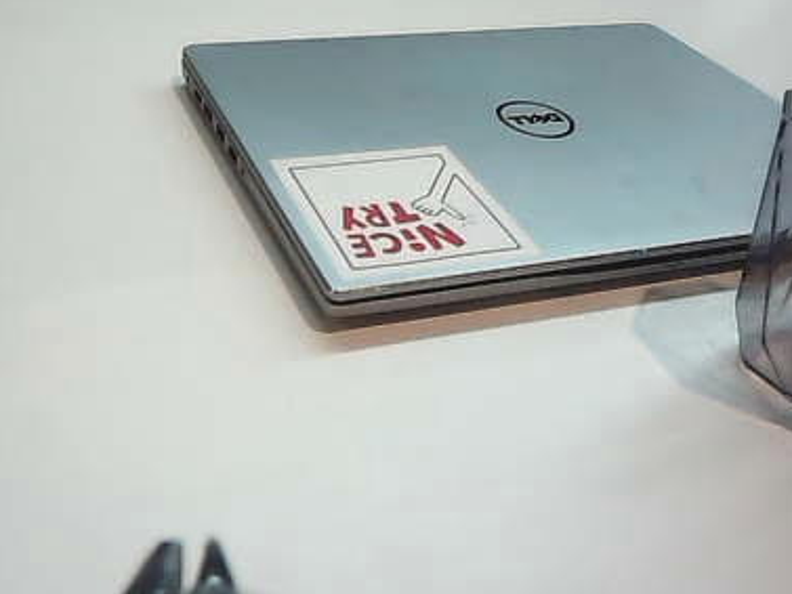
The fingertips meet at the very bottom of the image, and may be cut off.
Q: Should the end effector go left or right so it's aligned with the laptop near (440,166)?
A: right
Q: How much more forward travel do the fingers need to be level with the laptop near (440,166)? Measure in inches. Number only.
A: 13.0
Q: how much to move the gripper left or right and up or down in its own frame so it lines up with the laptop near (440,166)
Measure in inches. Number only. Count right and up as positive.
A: (3.1, -4.9)
